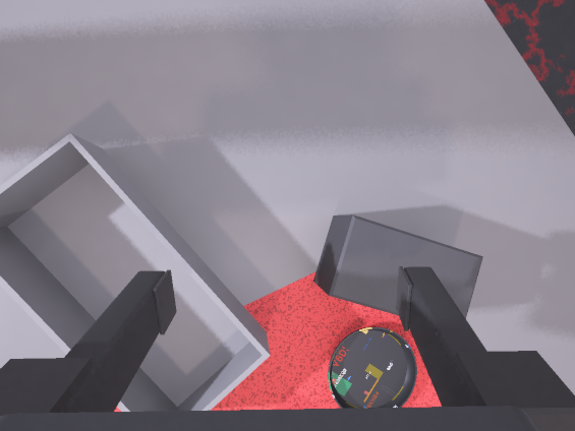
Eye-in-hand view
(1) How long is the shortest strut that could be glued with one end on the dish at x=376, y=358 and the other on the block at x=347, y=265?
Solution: 15 mm
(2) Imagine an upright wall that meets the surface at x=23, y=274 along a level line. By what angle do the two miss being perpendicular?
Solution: 90 deg
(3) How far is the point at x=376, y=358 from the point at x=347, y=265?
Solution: 90 mm
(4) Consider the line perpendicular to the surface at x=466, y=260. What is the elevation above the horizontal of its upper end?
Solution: 90 deg
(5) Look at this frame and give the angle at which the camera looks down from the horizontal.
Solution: 84 deg
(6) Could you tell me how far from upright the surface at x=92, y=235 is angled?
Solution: 90 deg
